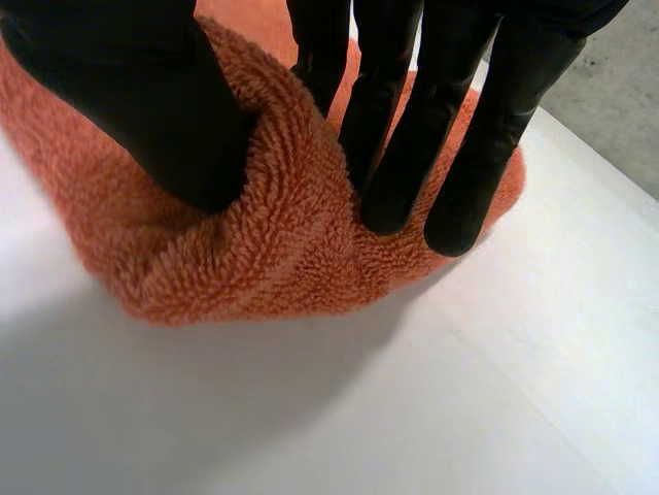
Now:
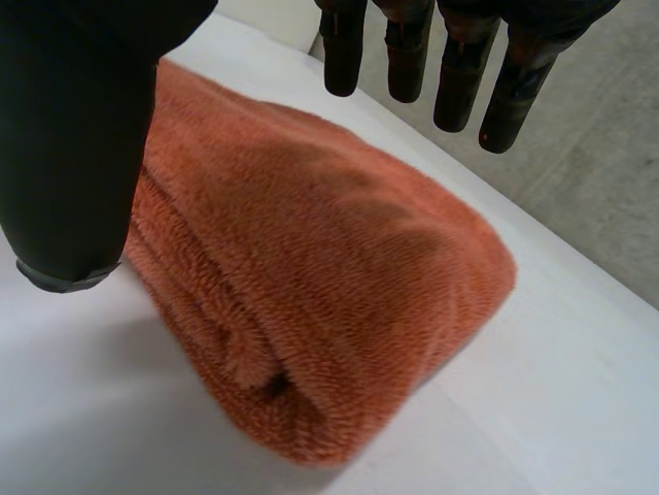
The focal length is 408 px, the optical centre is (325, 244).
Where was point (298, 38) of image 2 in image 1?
out of view
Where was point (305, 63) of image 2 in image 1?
out of view
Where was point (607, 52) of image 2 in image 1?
out of view
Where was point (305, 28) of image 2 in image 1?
out of view
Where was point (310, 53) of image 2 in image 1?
out of view
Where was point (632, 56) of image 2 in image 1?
out of view
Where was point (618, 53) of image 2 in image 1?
out of view
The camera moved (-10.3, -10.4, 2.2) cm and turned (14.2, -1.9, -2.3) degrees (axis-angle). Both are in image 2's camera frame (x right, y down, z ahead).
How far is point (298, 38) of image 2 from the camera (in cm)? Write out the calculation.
Same point in image 1: out of view, so can't triangulate
Depth by eye ≈ 86.4 cm
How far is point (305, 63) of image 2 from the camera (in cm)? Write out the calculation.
Same point in image 1: out of view, so can't triangulate
Depth by eye ≈ 75.7 cm
